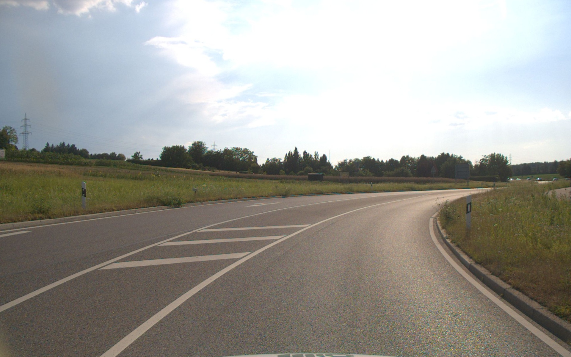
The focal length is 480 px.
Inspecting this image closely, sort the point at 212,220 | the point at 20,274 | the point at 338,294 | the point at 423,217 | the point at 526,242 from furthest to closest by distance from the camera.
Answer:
the point at 423,217
the point at 212,220
the point at 526,242
the point at 20,274
the point at 338,294

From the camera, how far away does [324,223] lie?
16163mm

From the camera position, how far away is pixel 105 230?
12754 millimetres

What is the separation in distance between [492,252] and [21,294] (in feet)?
24.2

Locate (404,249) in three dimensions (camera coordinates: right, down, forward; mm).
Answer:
(2589, 1596, 10896)

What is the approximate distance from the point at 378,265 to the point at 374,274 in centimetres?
78

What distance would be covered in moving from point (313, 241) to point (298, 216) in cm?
714

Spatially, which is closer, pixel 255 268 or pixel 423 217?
pixel 255 268

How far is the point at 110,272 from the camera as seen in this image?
7349 millimetres

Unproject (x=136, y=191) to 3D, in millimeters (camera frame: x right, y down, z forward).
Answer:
(-7968, 779, 24962)

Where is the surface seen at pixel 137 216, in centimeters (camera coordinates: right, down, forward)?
(-540, 137, 1698)

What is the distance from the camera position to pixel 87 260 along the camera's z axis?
8397 millimetres

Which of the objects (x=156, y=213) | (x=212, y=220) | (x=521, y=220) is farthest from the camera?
(x=156, y=213)

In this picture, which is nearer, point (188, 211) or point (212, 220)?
point (212, 220)

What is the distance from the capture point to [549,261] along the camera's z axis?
25.6 ft

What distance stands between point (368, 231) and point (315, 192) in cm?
2666

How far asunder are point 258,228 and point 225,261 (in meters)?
5.51

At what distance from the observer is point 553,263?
7.44 metres

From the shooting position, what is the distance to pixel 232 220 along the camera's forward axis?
16.4 m

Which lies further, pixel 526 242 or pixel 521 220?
pixel 521 220

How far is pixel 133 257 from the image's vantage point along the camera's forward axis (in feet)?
28.6

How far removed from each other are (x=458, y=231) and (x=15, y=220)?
37.1ft

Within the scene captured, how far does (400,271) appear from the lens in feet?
26.8
